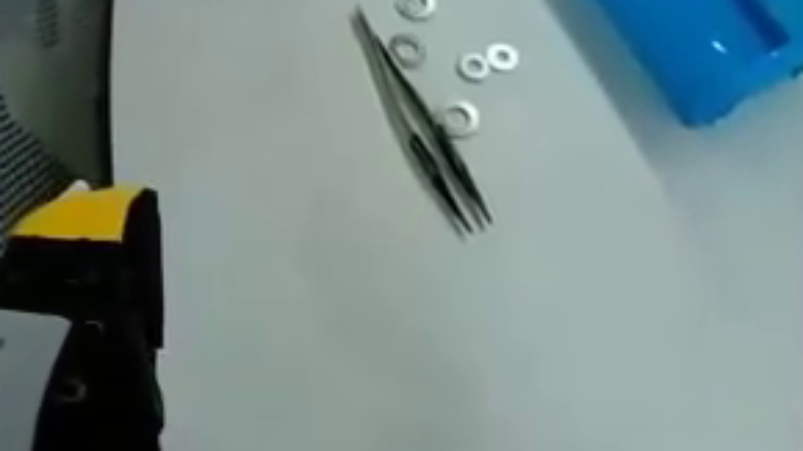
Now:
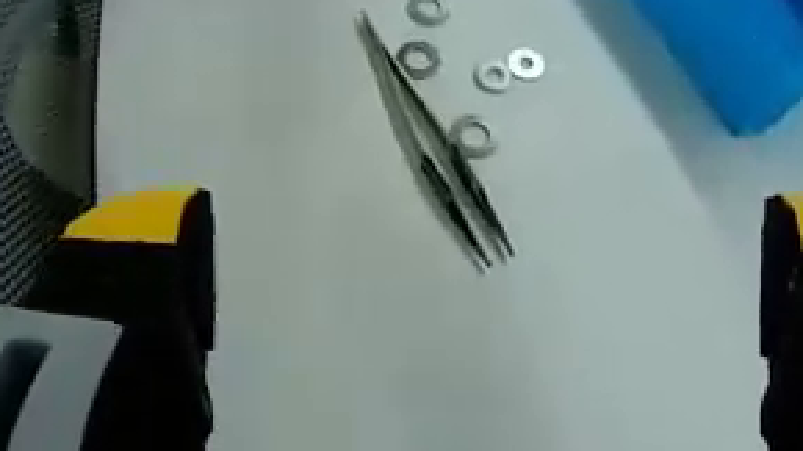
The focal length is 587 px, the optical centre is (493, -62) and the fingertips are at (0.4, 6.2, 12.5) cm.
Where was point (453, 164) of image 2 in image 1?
[439, 142]
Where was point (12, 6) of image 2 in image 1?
out of view
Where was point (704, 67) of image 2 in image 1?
[663, 65]
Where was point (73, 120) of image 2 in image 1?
[75, 98]
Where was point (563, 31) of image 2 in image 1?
[536, 29]
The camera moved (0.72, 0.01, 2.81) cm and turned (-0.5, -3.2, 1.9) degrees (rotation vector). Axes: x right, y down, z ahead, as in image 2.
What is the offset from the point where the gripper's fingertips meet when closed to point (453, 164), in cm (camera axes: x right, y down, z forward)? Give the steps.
In image 1: (439, 142)
Lens distortion: small
Corrected for the turn = (439, 142) rotated by (0.5, 3.2, -1.9) degrees = (479, 137)
Disparity in y = 137 − 164 = -27 px
Pixels from centre = 137 − (-62) = 199 px
Depth = (focal length × move down − pixels from centre × move ahead) / disparity = (587 × 0.01 − 199 × 2.81) / (-27) = (5.87 − 559.19) / (-27) = -553.32 / (-27) = 20.5 cm
Right of the camera ≈ -1.5 cm
Down from the camera ≈ 8.3 cm
Offset = (right, down, depth) − fingertips = (-1.5, 8.3, 20.5) − (0.4, 6.2, 12.5) = (-1.9, 2.1, 8.0) cm
Between the fingers? no
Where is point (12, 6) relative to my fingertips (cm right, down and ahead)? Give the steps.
In image 1: out of view, so can't triangulate
Depth by eye ≈ 20.3 cm
Right of the camera ≈ -22.3 cm
Down from the camera ≈ 3.2 cm
Offset = (right, down, depth) − fingertips = (-22.3, 3.2, 20.3) − (0.4, 6.2, 12.5) = (-22.7, -3.0, 7.8) cm
Between the fingers? no
